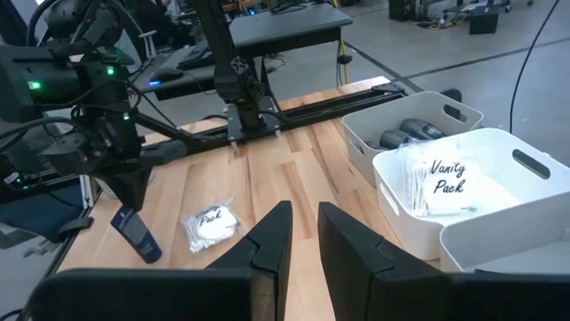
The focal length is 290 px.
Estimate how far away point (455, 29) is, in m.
3.895
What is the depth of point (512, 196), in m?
0.401
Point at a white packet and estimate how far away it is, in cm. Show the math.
Pixel: (212, 224)
Edges: (187, 235), (236, 215)
Apparent span = sqrt((236 - 187)^2 + (235 - 215)^2) = 53 px
True span ≈ 8.5 cm
Depth = focal length * true span / apparent span = 290 * 8.5 / 53 = 46.5 cm
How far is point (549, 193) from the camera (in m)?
0.347
